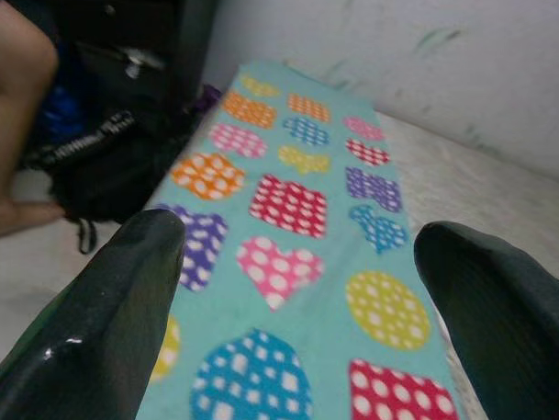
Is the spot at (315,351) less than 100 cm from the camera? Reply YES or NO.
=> YES
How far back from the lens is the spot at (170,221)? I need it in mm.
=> 91 mm
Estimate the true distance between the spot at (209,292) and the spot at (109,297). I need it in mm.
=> 396 mm
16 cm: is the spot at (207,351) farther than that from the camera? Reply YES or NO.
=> YES
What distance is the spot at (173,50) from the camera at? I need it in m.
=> 0.909 m
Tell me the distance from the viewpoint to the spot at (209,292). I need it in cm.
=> 44.4 cm
